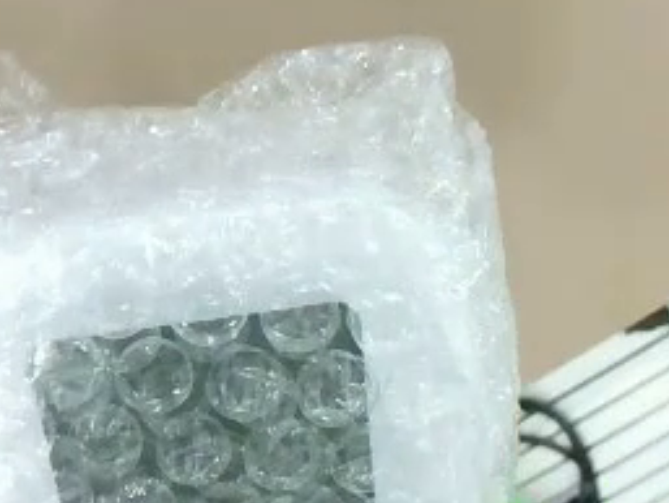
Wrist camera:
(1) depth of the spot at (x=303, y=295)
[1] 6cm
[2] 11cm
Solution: 2
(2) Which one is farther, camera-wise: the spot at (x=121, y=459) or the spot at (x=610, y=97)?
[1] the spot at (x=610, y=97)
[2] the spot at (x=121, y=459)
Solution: 1
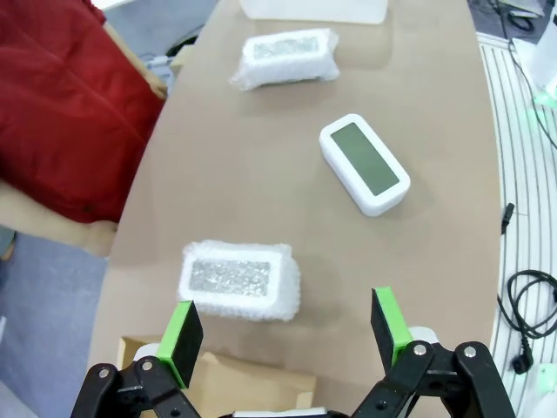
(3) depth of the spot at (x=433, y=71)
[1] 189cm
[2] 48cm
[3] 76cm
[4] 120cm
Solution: 2
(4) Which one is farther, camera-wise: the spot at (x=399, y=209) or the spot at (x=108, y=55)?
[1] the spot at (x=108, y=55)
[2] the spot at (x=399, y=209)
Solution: 1
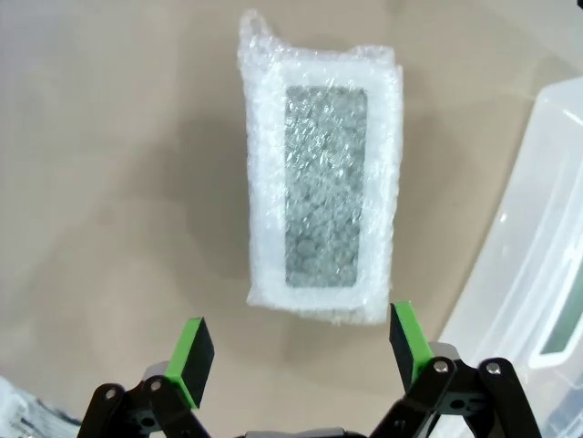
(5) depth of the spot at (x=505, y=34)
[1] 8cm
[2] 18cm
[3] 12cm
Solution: 2
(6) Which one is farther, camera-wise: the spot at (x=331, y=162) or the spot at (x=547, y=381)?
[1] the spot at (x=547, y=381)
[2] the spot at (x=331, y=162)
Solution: 1
